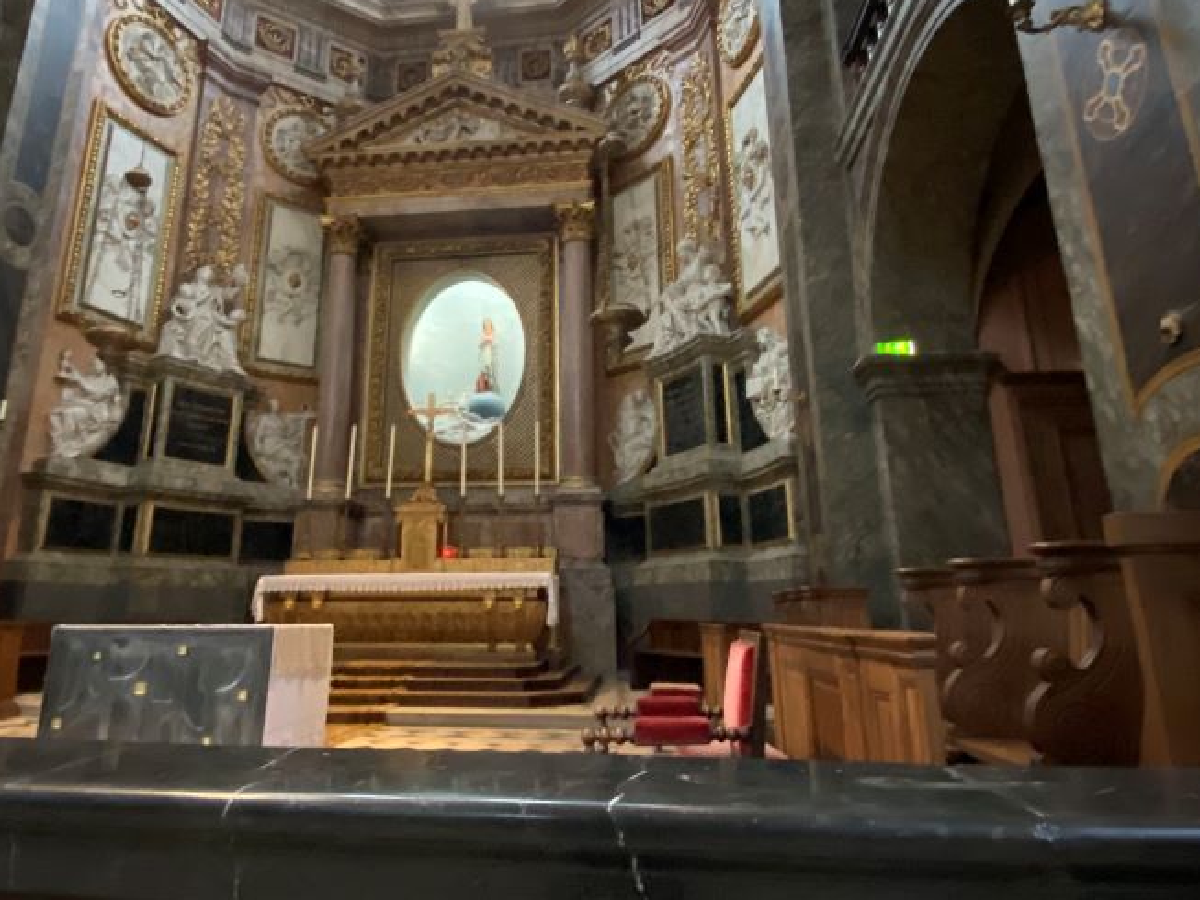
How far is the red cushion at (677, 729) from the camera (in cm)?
389.6
